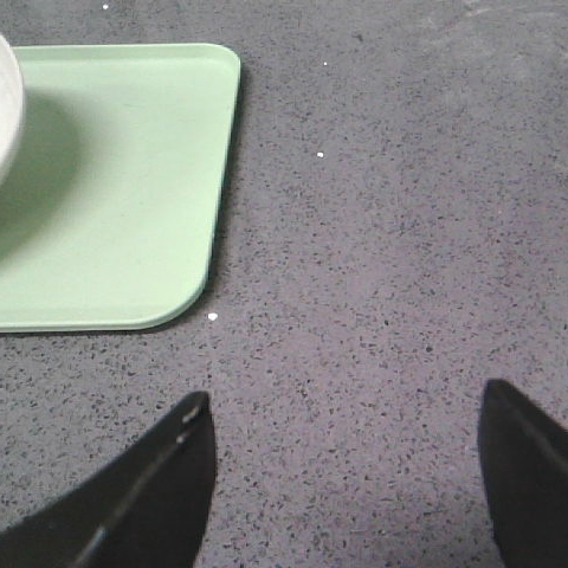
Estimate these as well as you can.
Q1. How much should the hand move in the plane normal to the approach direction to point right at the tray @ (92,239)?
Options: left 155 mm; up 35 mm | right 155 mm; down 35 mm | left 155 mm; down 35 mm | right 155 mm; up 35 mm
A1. left 155 mm; down 35 mm

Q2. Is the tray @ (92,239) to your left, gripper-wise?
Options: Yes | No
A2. Yes

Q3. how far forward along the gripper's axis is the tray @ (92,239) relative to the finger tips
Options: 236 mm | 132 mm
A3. 236 mm

